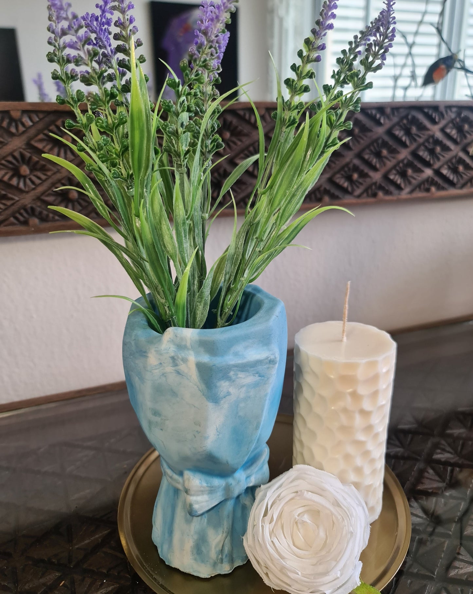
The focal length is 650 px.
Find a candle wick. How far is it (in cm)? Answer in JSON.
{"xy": [345, 313], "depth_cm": 40.0}
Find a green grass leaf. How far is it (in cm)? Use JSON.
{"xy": [183, 295], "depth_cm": 32.6}
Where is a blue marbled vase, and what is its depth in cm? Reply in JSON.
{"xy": [208, 425], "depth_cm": 32.9}
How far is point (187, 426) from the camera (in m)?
0.330
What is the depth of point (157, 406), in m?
0.332
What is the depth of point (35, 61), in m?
0.433
